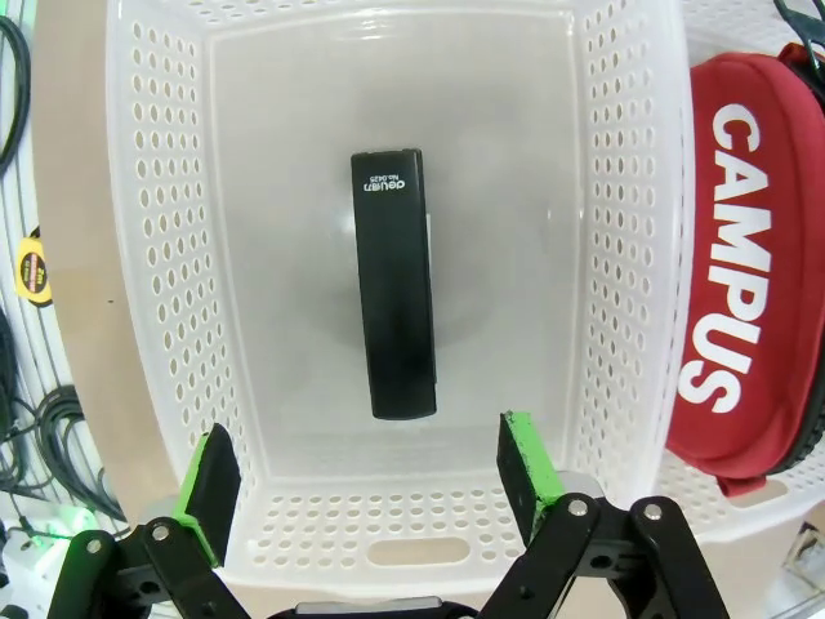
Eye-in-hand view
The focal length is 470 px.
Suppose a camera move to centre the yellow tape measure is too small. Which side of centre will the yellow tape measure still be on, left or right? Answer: left
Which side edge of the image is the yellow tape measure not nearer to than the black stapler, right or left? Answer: right
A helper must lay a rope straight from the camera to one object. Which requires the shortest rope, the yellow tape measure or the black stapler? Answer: the black stapler
